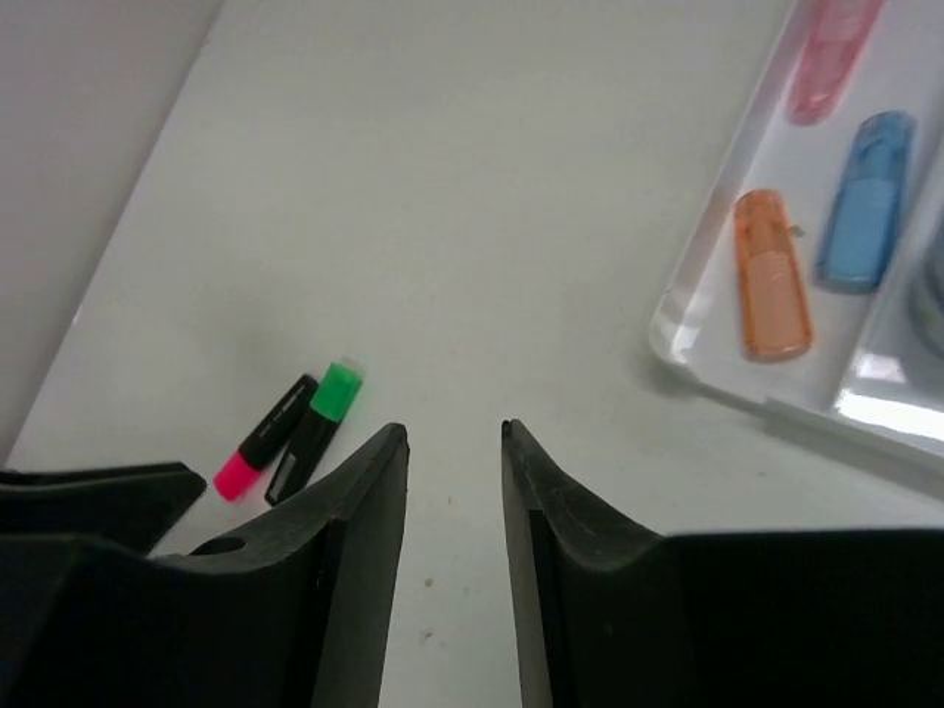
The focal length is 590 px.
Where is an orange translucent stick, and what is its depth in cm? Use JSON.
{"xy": [775, 310], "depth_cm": 26.2}
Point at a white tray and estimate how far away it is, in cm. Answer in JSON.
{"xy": [798, 161], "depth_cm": 28.6}
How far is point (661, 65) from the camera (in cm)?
34.7
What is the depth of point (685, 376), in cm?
28.8
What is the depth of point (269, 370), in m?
0.44
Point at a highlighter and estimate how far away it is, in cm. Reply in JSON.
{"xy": [244, 468], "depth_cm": 40.5}
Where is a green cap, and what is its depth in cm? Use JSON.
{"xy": [332, 398], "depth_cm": 38.1}
